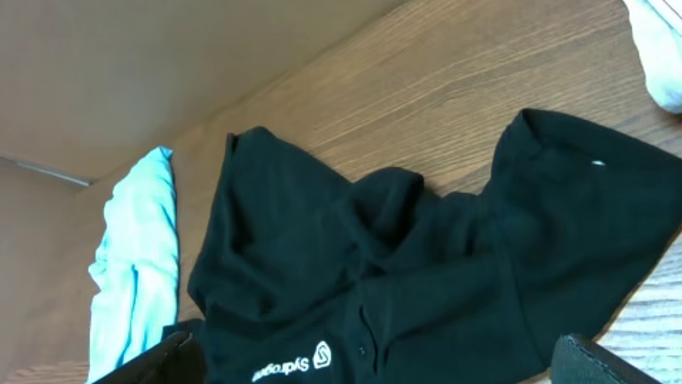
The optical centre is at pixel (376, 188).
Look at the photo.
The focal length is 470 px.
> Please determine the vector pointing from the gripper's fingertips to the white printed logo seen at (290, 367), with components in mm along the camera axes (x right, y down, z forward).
(-78, 128, 323)
